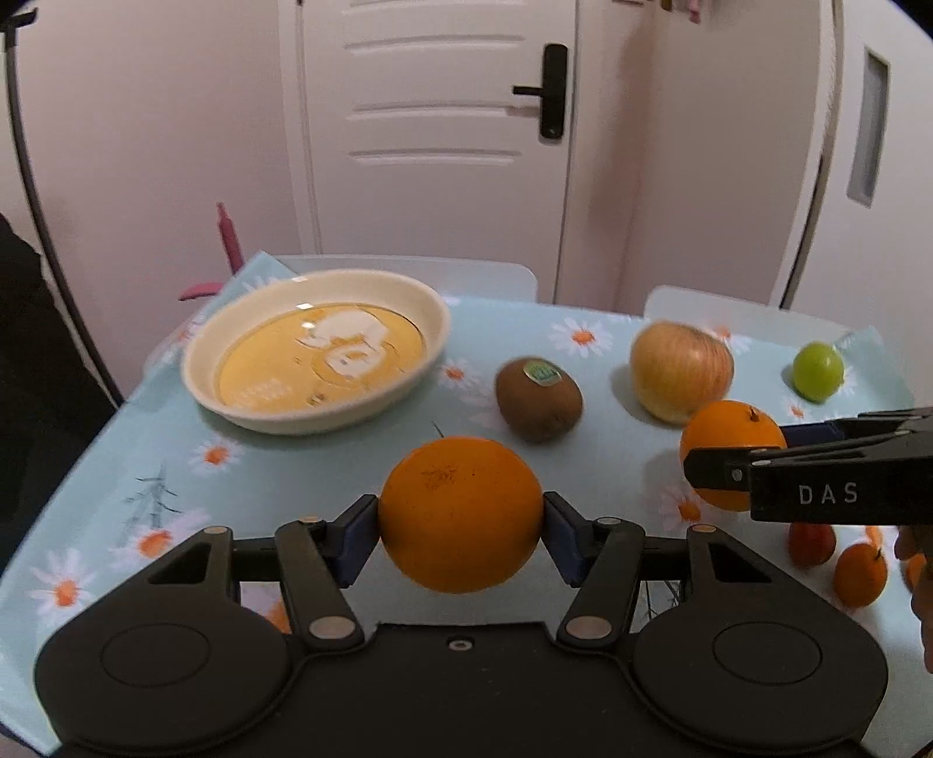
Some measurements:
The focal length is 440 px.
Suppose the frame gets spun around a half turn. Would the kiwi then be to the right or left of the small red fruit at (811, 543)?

Right.

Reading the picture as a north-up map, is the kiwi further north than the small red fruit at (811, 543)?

Yes.

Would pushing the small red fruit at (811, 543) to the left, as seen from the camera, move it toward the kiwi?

Yes.

